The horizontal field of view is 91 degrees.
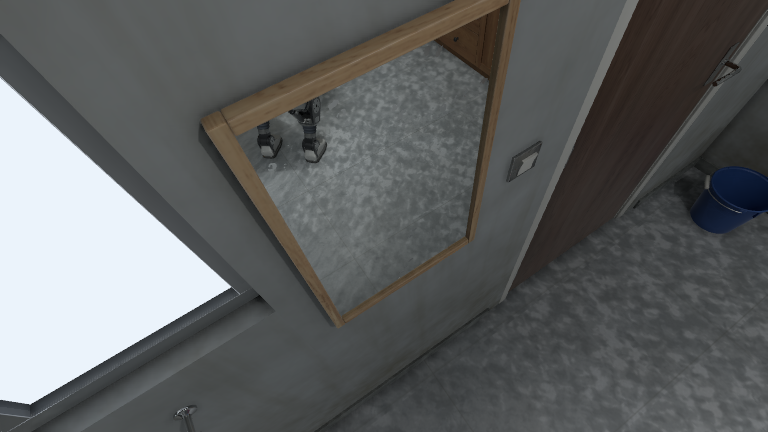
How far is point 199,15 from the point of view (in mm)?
327

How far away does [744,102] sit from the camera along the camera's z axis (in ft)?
6.052

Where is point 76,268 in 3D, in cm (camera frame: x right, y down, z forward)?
(-41.9, 7.2, 52.0)

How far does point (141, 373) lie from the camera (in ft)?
2.313

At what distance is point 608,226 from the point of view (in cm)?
209.9

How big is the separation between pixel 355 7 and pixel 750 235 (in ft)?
8.291

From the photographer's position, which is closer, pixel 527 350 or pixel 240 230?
pixel 240 230

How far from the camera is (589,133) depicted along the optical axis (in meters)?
1.054

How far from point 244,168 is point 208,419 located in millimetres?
783

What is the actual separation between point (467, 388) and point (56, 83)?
5.885ft

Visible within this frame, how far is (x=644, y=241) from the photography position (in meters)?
2.029

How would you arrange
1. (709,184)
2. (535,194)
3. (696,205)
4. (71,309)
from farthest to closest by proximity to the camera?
(696,205) > (709,184) > (535,194) > (71,309)

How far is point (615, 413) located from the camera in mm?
1617

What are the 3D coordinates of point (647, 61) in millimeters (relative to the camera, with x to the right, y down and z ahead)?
(647, -380, 938)

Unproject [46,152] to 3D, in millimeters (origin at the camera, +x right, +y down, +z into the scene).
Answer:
(-356, -67, 403)

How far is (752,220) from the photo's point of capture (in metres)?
2.033

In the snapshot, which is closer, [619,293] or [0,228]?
[0,228]

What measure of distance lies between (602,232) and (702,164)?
765mm

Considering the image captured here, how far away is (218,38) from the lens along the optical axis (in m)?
0.348

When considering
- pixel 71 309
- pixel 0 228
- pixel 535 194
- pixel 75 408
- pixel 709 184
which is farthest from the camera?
pixel 709 184

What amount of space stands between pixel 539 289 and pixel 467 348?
0.486 metres

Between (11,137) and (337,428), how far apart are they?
1671mm
